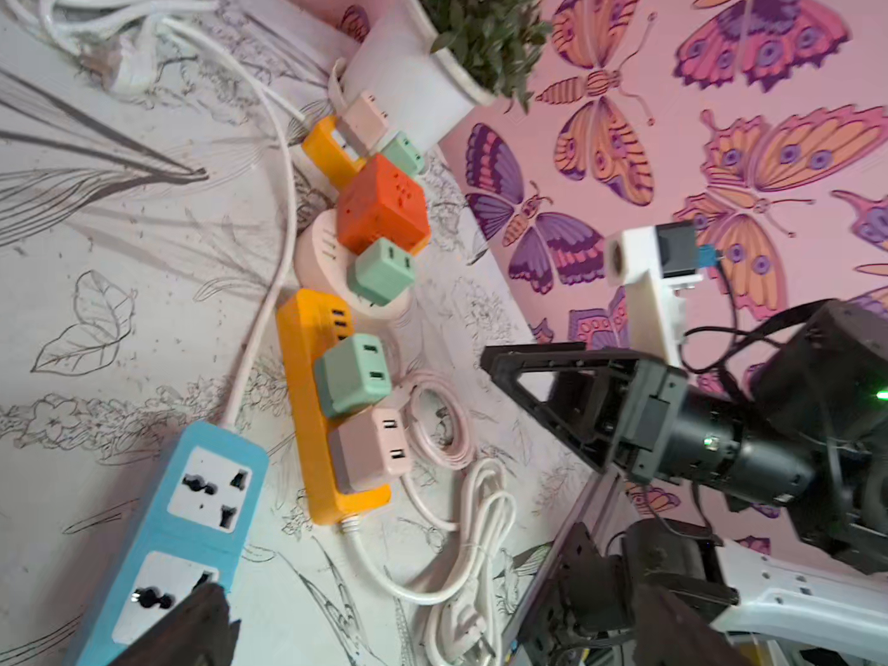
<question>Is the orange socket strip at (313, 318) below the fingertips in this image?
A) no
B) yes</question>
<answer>A</answer>
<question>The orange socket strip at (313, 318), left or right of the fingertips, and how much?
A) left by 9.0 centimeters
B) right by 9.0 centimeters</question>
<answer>A</answer>
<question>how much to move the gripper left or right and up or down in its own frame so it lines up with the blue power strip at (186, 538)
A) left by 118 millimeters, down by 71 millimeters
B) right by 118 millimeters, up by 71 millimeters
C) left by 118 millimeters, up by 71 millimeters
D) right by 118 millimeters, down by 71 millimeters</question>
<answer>A</answer>
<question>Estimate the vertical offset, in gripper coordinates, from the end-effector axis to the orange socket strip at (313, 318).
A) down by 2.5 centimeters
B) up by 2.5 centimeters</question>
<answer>A</answer>
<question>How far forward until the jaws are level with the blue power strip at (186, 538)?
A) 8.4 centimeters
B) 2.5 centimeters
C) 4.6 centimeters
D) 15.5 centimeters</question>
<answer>A</answer>
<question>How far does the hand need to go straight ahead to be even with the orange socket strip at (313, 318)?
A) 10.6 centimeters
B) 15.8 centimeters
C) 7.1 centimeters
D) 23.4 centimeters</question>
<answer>D</answer>
